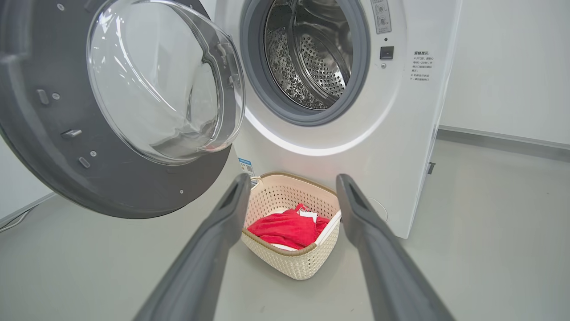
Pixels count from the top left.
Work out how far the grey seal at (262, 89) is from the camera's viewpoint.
It's about 0.580 meters away.
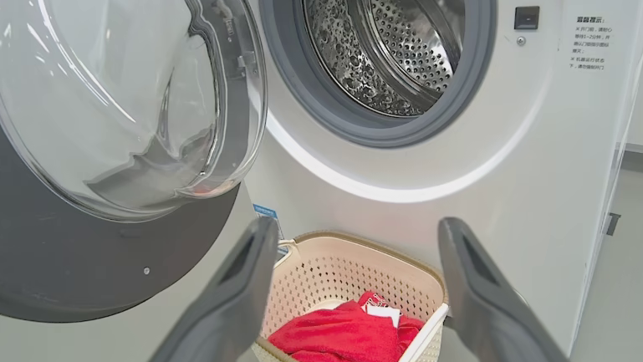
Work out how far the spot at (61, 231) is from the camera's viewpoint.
It's about 0.329 meters away.
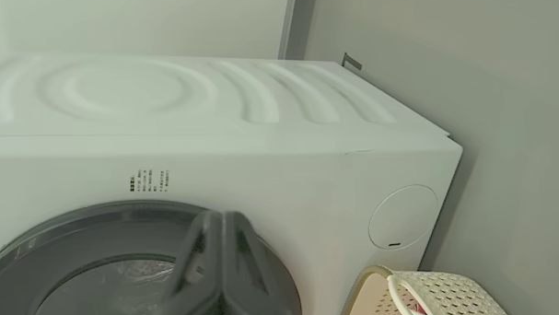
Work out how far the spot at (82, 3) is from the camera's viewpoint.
It's about 0.943 meters away.
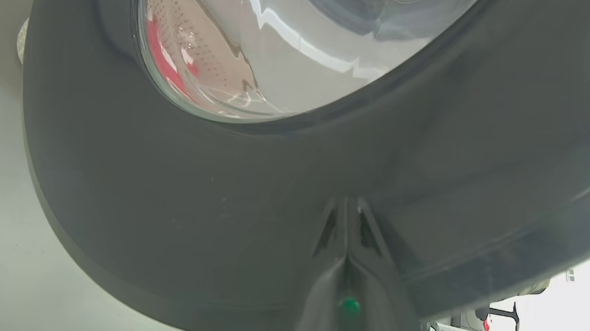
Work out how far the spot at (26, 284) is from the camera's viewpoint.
It's about 0.452 meters away.
